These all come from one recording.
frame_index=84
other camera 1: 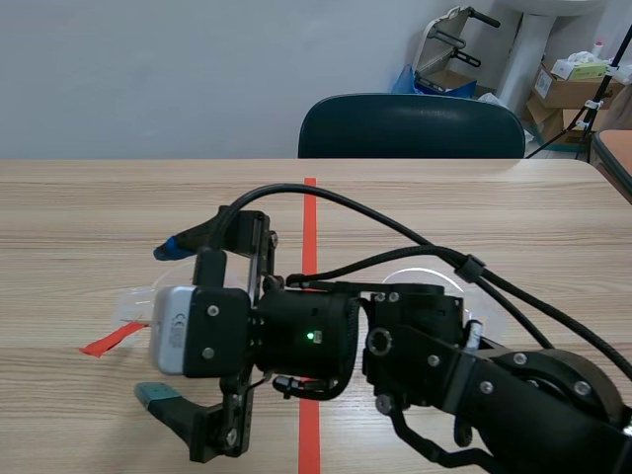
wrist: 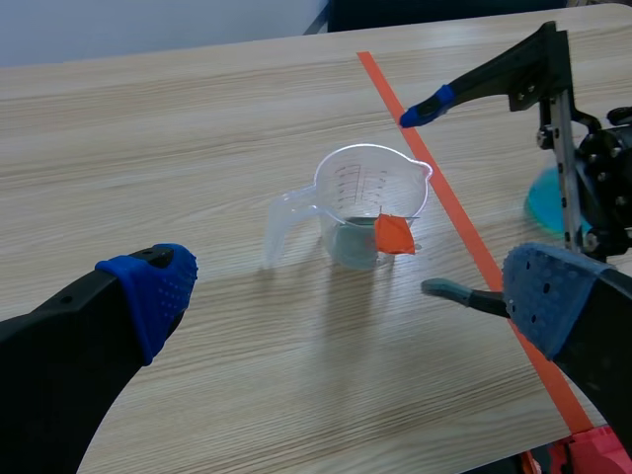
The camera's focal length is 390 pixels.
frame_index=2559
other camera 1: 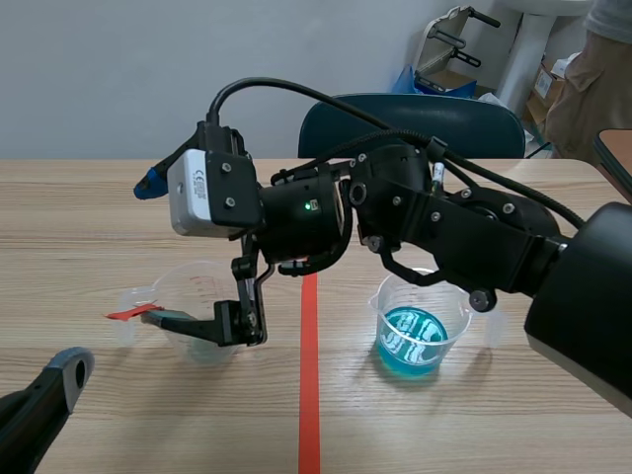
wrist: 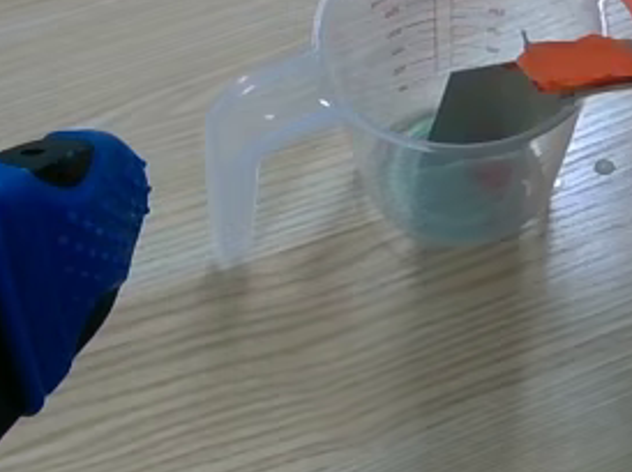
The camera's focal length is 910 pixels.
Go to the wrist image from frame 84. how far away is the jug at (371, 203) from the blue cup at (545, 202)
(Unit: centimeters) 17.9
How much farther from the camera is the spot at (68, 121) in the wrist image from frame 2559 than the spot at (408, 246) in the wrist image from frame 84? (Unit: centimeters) 19.5
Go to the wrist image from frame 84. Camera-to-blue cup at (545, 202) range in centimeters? 39.5
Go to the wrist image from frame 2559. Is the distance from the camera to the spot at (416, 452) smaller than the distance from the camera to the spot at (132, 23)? Yes
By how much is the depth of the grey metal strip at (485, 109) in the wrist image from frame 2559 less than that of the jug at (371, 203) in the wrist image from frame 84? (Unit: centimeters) 11.1
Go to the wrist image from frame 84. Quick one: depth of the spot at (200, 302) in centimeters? 35.6
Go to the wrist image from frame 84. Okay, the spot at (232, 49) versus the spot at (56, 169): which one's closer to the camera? spot at (56, 169)
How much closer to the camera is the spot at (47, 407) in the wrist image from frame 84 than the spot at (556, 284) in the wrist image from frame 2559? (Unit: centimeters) 26.6
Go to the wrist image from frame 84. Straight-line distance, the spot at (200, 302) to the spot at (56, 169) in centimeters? 24.6
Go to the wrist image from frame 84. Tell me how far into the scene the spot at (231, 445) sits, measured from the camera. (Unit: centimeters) 29.3
